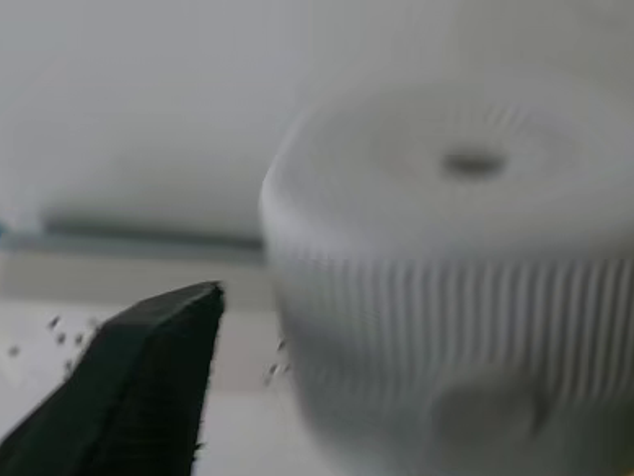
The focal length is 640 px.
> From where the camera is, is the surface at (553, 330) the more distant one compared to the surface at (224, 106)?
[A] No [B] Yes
A
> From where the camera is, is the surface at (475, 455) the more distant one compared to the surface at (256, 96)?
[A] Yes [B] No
B
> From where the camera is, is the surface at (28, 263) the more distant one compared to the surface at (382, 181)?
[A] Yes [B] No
A
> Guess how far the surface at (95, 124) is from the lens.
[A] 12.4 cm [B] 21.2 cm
B
